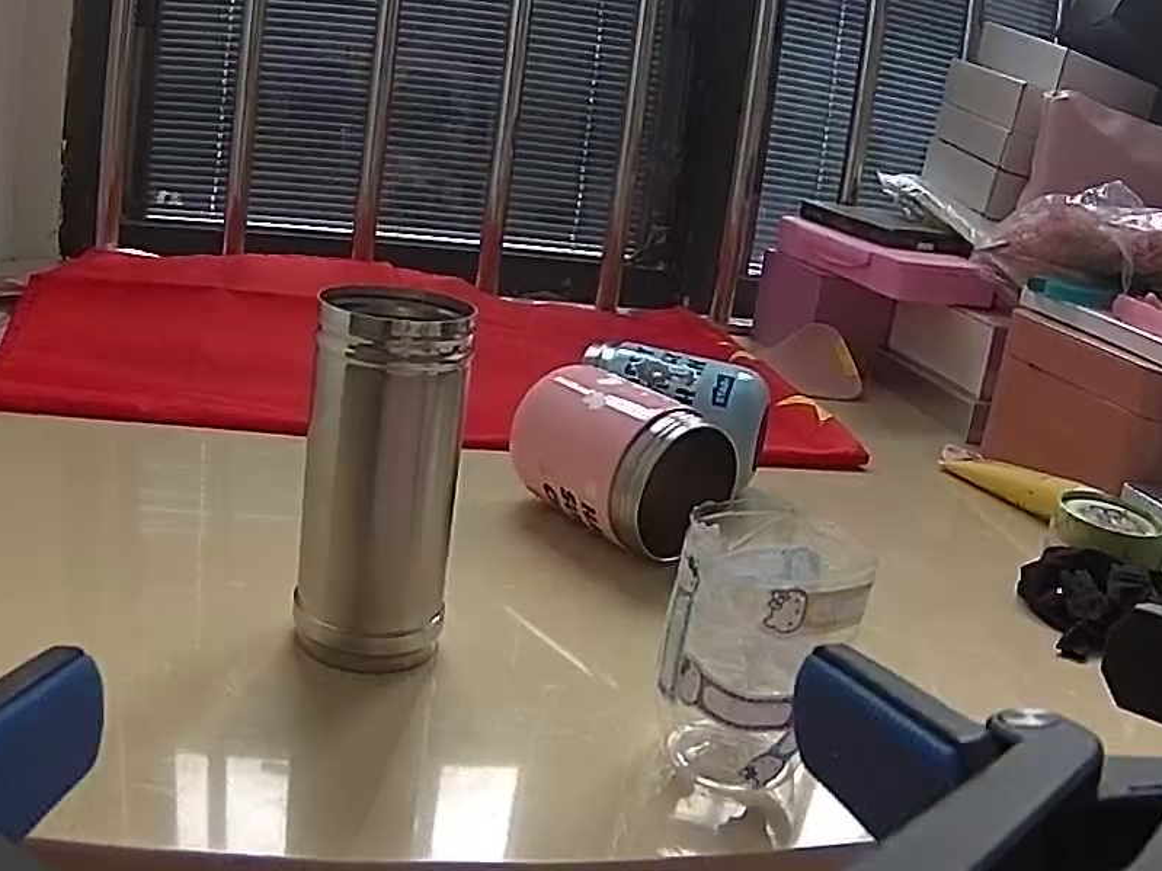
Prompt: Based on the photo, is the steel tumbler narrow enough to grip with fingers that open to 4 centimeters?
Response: No

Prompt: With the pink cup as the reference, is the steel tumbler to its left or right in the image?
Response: left

